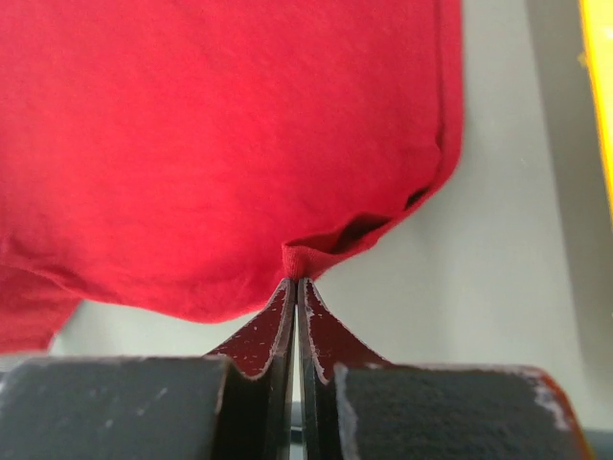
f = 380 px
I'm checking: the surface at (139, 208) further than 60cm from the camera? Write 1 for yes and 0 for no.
0
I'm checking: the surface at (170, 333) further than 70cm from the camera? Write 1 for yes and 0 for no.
0
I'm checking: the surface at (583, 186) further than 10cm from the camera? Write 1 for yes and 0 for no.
1
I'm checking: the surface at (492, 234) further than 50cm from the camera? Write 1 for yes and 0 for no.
0
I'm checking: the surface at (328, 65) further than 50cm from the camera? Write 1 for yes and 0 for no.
0
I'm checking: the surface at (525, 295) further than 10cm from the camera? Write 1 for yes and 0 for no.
1
